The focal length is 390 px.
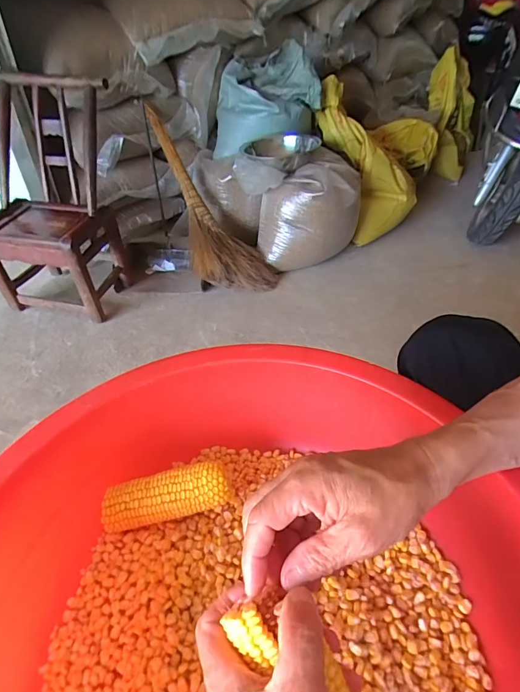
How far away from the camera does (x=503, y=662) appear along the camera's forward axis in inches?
12.49

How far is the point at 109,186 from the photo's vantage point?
1.457 m

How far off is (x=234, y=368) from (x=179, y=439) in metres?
0.122

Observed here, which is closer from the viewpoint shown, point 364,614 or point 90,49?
point 364,614

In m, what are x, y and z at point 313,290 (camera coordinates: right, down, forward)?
(0.191, -0.199, 1.394)

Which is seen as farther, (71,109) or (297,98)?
(297,98)

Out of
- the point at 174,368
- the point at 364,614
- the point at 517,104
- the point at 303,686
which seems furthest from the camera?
the point at 517,104

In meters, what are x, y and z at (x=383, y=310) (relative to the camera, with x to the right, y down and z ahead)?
(0.431, -0.122, 1.363)

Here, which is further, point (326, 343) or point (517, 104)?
point (517, 104)

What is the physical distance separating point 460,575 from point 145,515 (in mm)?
326

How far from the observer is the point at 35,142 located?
127.4 centimetres

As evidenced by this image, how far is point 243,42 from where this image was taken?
4.409 ft

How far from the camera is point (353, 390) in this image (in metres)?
0.440

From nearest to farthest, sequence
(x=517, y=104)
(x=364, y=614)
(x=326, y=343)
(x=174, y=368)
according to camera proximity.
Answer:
(x=364, y=614) < (x=174, y=368) < (x=326, y=343) < (x=517, y=104)

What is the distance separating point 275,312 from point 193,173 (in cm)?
72.7

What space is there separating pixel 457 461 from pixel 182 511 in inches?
11.31

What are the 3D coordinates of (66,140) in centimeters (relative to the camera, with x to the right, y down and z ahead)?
(-58.3, -62.1, 118.5)

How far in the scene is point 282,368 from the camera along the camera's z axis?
18.10 inches

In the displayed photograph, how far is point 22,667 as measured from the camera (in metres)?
0.346

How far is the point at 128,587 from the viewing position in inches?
15.91

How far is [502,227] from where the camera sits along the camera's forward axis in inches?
59.73

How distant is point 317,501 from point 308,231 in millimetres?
1281

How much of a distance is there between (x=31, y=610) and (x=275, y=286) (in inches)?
46.60
